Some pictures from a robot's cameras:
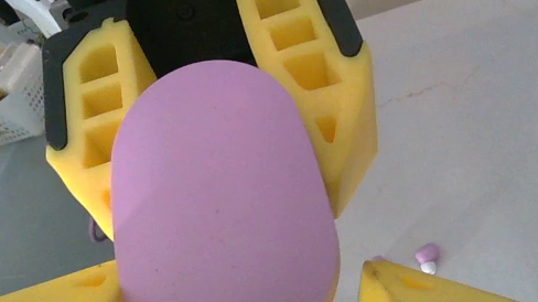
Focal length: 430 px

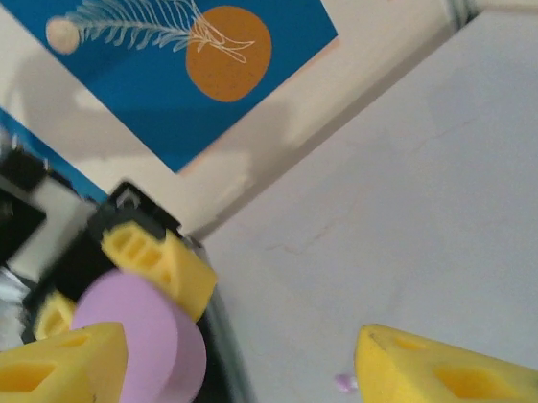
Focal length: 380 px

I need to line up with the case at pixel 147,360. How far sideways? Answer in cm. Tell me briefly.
Best guess: 3.1 centimetres to the left.
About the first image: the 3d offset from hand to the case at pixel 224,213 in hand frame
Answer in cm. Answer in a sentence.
The case at pixel 224,213 is 0.6 centimetres to the left, 2.5 centimetres up and 0.9 centimetres back.
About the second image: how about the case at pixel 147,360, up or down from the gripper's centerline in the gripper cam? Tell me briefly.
Down from the camera's view.
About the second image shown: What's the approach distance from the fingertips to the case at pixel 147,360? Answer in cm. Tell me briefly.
Around 1.9 centimetres to go.
